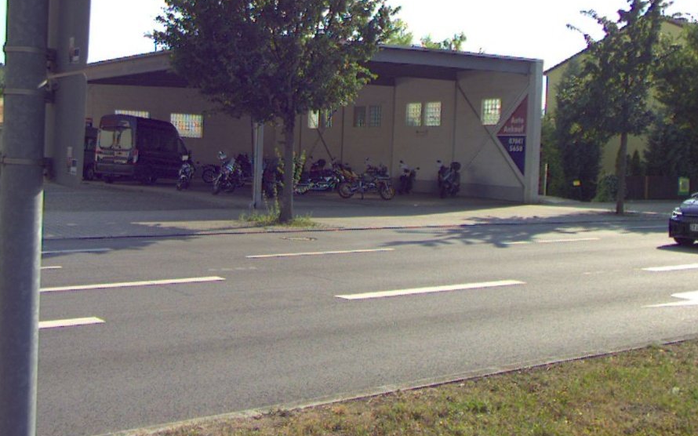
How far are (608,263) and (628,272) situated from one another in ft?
3.71

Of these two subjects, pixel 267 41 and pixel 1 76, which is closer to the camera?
pixel 1 76

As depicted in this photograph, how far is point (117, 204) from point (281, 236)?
6.72 metres

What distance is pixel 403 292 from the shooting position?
915 cm

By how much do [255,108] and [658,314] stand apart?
11.3 metres

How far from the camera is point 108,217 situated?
16.7m

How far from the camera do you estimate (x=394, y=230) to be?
17.1 metres

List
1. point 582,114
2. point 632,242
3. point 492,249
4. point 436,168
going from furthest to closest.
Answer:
1. point 436,168
2. point 582,114
3. point 632,242
4. point 492,249

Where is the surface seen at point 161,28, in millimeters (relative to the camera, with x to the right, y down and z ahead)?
(-4341, -4246, 17412)

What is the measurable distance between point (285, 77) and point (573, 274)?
8803 millimetres

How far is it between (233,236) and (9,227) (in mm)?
12389

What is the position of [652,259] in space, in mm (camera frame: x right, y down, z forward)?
(4727, 594, 13683)

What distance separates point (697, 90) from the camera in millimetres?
31234

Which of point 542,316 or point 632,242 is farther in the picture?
point 632,242

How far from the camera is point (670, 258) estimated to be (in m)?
13.9

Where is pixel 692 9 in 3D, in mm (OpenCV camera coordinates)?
(12688, -7646, 31872)

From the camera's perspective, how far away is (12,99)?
7.24ft

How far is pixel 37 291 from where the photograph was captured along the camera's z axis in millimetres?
8003

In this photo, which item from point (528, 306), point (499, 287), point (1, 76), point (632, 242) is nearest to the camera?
point (1, 76)

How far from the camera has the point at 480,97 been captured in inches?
1294

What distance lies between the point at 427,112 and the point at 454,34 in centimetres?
1075

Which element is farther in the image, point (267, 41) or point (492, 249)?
point (267, 41)

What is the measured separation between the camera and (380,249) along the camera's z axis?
13.5 m
